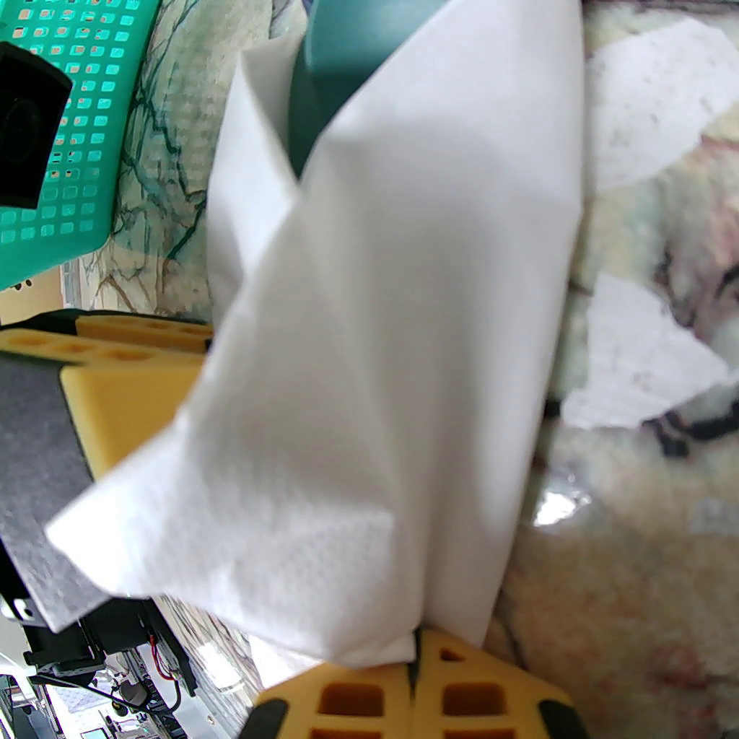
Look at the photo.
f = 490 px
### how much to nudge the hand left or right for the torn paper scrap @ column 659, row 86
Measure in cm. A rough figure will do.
About 3 centimetres right.

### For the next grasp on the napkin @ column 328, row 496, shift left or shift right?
Left.

